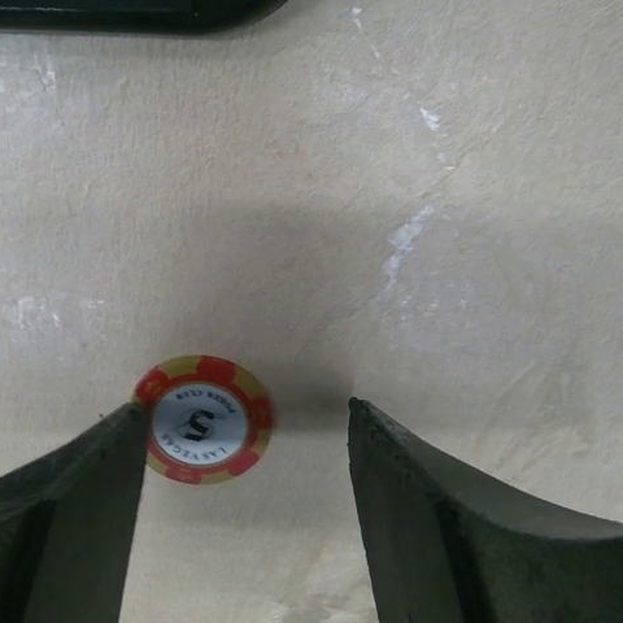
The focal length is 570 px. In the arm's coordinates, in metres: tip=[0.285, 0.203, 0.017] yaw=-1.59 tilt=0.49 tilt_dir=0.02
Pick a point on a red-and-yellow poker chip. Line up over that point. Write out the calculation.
Red-and-yellow poker chip: at (203, 396)
Going straight down, the gripper lands at: (246, 409)
Error right in the picture ≈ -0.012 m
Error up in the picture ≈ 0.004 m
Picture right, in the arm's axes = (cos(yaw), sin(yaw)) = (cos(-1.59), sin(-1.59)) = (-0.019, -1.000)
Picture up, in the arm's axes = (-sin(yaw), cos(yaw)) = (1.000, -0.019)
Move = error right × picture right + error up × picture up = -0.012 × (-0.019, -1.000) + 0.004 × (1.000, -0.019) = (0.004, 0.012) m
Goal = tip + move = (0.285, 0.203) + (0.004, 0.012) = (0.289, 0.215) m
Length of the move = √(0.004² + 0.012²) = 0.013 m
Lined up before the move (within 0.02 m)? 0.013 < 0.02, so yes
